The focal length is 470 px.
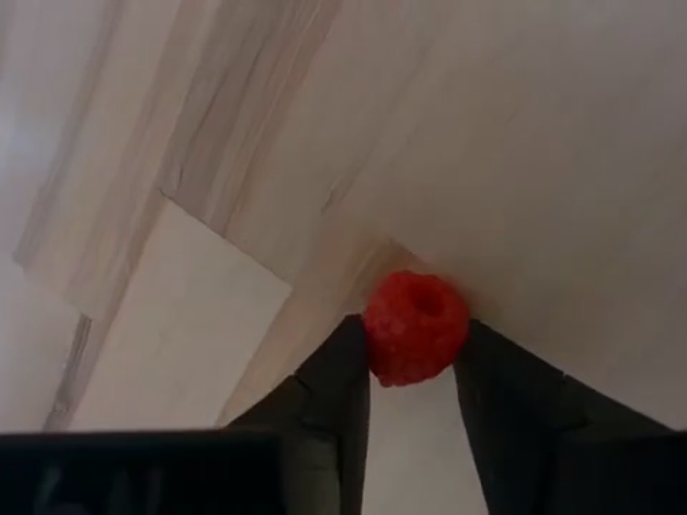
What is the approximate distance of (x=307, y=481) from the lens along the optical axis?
0.144 ft

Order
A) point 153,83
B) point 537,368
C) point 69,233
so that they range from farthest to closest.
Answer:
point 69,233 → point 153,83 → point 537,368

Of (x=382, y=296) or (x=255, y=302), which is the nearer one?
(x=382, y=296)

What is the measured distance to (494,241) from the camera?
0.316ft

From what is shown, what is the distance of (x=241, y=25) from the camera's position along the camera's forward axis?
100 millimetres

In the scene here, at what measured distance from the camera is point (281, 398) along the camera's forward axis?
0.07 metres

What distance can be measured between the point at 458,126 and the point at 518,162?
0.046ft

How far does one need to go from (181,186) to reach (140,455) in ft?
0.30

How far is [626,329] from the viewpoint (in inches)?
3.65

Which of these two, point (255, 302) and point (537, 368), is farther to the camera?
point (255, 302)

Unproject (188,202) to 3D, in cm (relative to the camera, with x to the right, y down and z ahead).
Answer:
(-3.8, -1.4, 11.7)

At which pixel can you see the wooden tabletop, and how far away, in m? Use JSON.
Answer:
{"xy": [596, 170], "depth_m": 0.087}

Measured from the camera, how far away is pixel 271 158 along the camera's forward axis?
107 millimetres

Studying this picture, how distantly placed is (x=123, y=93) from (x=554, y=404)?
0.11m

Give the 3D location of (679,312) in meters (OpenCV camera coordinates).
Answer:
(0.068, 0.011, 0.089)

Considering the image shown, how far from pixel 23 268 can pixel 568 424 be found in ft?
0.49

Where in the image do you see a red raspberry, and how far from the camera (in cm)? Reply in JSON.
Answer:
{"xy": [412, 328], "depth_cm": 8.7}

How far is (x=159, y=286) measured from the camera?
127 mm

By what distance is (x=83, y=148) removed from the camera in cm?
12.2
